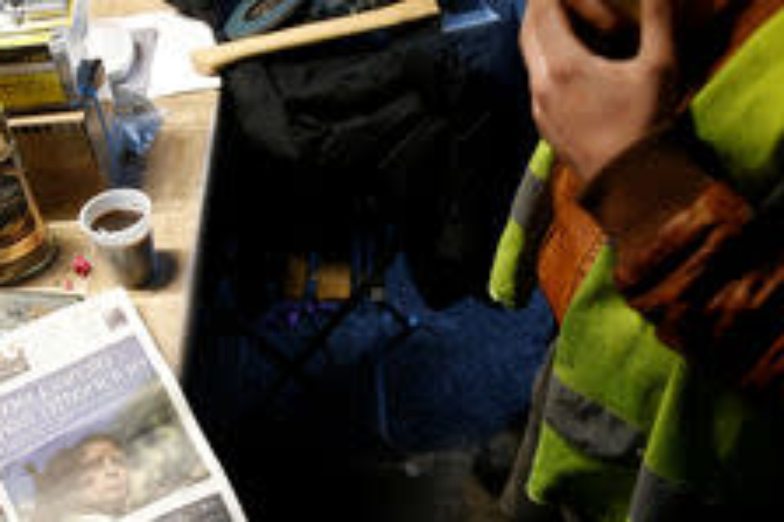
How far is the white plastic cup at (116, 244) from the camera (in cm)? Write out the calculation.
Edge pixels: (128, 187), (129, 289)
True size ≈ 13.7 cm
Apparent size = √((129 - 128)² + (289 - 187)²) = 102 px
Focal length ≈ 850 px
Depth = focal length × true size / apparent size = 850 × 13.7 / 102 = 114.2 cm
